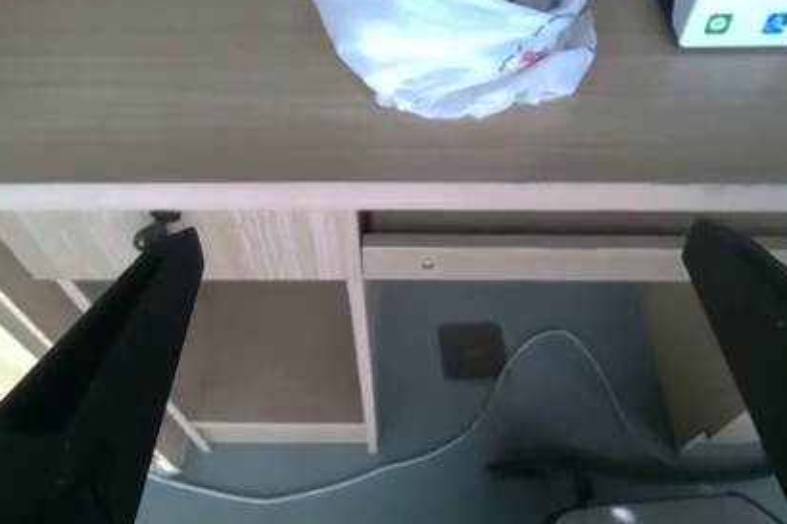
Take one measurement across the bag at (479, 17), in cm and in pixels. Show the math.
Real size ~ 20.2 cm
Edge pixels: (321, 17), (590, 17)
Size in the image = 590 - 321 = 269 px
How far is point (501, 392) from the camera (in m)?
1.075
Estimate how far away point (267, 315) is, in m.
1.048
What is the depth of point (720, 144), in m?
0.446
